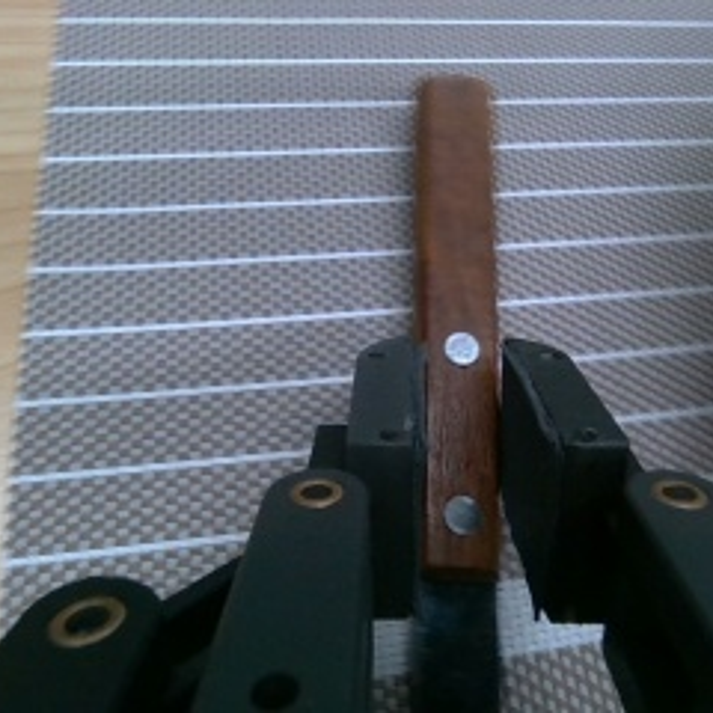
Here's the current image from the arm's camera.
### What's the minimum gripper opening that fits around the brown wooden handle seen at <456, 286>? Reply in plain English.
Approximately 1.2 cm.

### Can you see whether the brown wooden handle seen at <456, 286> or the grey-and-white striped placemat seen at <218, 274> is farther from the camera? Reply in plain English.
The grey-and-white striped placemat sits farther back.

